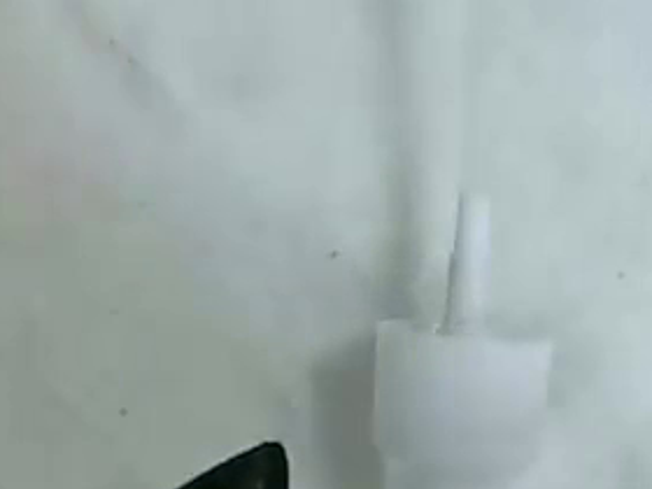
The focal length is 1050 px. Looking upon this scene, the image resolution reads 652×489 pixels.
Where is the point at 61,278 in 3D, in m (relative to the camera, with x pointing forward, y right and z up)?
(0.159, -0.040, -0.005)

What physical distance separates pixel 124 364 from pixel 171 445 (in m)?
0.014

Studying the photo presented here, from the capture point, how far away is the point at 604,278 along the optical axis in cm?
16.0

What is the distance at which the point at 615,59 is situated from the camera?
0.545 ft

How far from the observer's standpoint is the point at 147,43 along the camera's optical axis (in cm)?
16.6

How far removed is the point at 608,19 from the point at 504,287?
1.78 inches

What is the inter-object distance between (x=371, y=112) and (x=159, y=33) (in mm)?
34

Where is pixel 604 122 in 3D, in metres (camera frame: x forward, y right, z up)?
(0.164, 0.043, 0.019)

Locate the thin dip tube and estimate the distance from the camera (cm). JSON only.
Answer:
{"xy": [438, 1], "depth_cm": 16.7}

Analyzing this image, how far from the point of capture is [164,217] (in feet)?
0.529

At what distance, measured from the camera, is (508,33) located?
0.546 ft

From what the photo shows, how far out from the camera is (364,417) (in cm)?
15.7

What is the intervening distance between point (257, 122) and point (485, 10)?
39mm

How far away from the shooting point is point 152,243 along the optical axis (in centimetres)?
16.1

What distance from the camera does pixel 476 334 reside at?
0.157 metres
